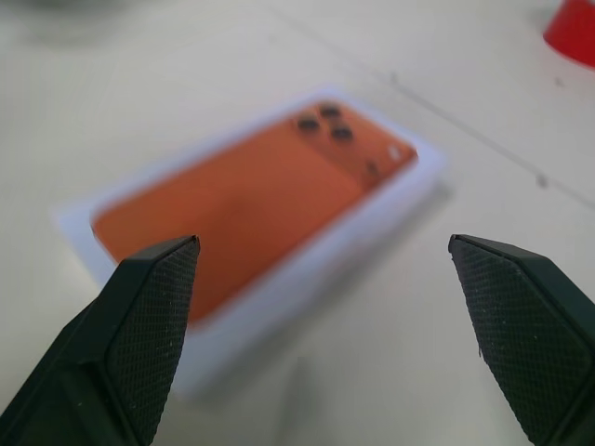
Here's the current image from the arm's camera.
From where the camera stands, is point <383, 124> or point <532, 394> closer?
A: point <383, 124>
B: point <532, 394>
B
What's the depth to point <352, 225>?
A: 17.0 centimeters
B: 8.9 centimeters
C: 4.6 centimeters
A
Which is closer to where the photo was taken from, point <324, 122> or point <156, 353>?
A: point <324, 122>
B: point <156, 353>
B
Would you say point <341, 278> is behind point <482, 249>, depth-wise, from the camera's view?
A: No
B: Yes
B
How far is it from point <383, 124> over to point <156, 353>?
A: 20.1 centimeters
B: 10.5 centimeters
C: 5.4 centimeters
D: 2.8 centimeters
A
